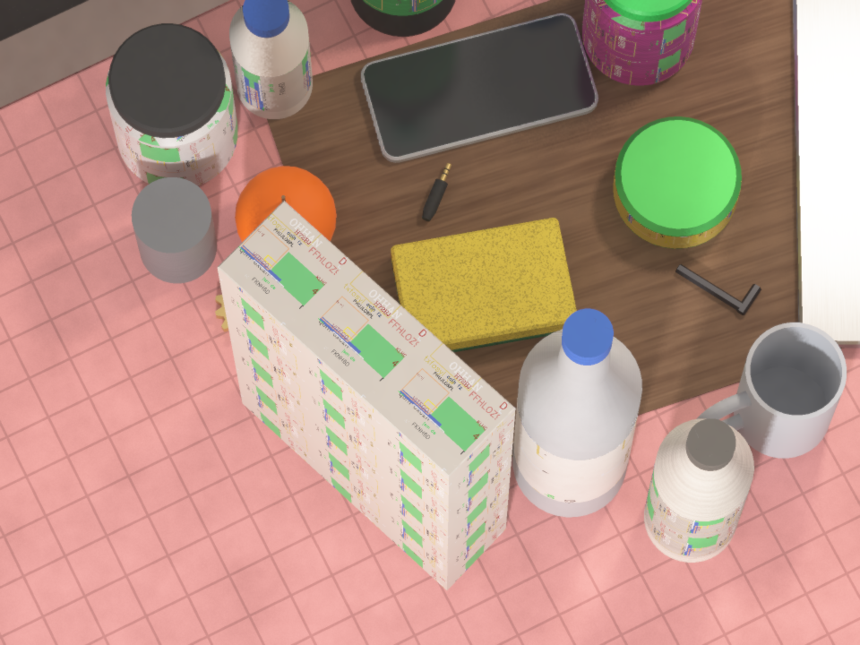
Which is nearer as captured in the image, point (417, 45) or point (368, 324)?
point (368, 324)

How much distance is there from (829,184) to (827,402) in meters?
0.152

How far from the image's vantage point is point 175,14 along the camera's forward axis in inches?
128.85

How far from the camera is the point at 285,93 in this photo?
8.194ft

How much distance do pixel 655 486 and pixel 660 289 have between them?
0.199m

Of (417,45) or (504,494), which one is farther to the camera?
(417,45)

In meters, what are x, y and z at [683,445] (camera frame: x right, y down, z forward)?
(0.157, 0.076, 2.306)

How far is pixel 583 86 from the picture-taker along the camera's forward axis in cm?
254.0

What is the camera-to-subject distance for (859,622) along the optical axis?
2443mm

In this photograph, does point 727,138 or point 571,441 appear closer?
point 571,441

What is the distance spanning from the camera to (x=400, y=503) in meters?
2.334

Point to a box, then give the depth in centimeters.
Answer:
(368, 395), 217.2 centimeters

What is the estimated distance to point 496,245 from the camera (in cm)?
248.9

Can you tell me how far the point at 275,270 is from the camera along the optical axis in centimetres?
219.4

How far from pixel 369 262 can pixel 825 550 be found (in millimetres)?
361

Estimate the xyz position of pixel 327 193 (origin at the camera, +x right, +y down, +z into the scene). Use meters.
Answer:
(-0.068, -0.086, 2.478)

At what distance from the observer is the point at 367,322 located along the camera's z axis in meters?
2.184

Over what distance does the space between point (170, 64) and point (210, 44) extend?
2.9cm
